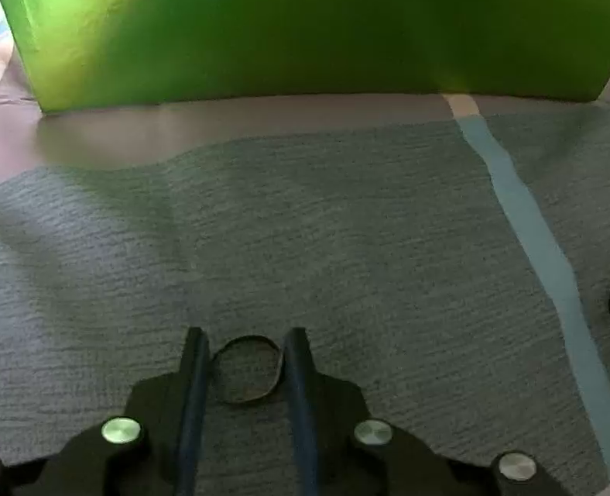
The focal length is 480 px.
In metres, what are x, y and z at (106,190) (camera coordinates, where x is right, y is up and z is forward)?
(-0.068, 0.019, 0.152)

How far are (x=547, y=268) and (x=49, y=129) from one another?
0.643ft

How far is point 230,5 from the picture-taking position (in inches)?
5.62

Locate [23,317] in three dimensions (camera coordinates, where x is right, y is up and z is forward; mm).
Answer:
(-85, -22, 126)

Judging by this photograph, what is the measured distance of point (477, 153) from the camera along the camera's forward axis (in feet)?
0.601

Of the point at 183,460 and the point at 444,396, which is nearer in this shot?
the point at 183,460

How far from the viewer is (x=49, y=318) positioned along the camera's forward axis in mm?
127

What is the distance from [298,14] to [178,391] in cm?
12.7

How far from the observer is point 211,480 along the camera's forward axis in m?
0.112

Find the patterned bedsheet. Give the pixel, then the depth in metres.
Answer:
(321, 223), 0.157 metres

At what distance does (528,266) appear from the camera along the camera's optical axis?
15.8 centimetres

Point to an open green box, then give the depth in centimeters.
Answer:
(306, 15), 15.2 centimeters

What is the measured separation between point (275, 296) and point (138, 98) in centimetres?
9.5

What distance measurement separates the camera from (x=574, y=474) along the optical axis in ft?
0.399

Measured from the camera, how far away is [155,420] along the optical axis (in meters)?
0.084

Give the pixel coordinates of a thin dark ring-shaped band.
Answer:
(248, 368)

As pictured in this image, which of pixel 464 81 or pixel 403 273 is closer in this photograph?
pixel 403 273

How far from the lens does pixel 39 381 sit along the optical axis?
11.7cm

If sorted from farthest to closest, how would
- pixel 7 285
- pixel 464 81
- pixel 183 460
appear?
1. pixel 464 81
2. pixel 7 285
3. pixel 183 460

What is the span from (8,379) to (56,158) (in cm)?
8.3
